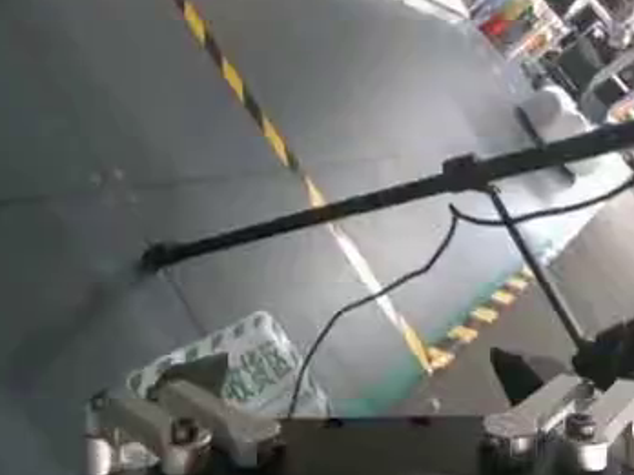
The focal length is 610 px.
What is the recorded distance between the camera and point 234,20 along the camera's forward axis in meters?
1.65

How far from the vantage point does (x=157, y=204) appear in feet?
3.25

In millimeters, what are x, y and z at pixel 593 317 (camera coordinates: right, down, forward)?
(1042, 302, 2246)

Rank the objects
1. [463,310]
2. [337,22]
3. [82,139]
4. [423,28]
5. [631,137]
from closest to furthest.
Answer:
[631,137] → [82,139] → [463,310] → [337,22] → [423,28]

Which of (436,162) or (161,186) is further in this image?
(436,162)

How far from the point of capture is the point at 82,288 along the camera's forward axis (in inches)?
31.48

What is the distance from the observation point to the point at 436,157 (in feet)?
7.02

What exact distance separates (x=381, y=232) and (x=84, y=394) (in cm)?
90.9

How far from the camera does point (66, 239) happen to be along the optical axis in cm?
82.7

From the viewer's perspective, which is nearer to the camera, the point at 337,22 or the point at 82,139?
the point at 82,139

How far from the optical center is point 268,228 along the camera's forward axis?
76.2 cm

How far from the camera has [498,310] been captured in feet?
5.54

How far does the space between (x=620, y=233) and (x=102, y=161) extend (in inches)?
137.59

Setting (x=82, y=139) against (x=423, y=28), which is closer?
(x=82, y=139)

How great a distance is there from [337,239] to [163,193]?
0.44 meters

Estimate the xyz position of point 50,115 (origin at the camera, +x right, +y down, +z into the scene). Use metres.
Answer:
(-0.414, -0.190, 0.942)

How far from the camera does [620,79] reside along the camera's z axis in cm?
334.4

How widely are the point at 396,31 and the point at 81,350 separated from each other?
2.50 metres

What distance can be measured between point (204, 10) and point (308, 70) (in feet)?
1.22

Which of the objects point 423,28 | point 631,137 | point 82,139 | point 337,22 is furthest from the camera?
point 423,28

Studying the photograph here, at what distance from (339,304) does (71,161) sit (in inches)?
21.64

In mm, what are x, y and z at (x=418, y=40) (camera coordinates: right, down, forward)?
(524, -1017, 3079)

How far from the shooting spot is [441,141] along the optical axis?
2310mm
